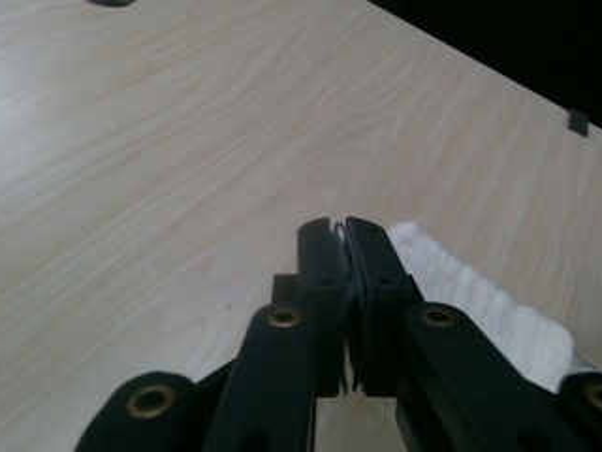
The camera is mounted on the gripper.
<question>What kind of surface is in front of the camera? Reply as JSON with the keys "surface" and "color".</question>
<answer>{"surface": "wood-grain tabletop", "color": "light beige"}</answer>
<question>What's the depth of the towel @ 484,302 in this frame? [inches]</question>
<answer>roughly 9.4 in</answer>
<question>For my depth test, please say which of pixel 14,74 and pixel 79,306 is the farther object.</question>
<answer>pixel 14,74</answer>
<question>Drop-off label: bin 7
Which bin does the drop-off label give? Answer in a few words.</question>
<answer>Bin 7</answer>
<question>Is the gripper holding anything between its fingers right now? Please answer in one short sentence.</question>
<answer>No, the fingers are closed together with nothing visible between them.</answer>
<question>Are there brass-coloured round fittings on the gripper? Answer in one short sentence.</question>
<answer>Yes, there are brass-coloured round fittings on the dark gripper parts.</answer>
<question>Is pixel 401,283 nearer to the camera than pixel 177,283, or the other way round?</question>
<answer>pixel 401,283</answer>
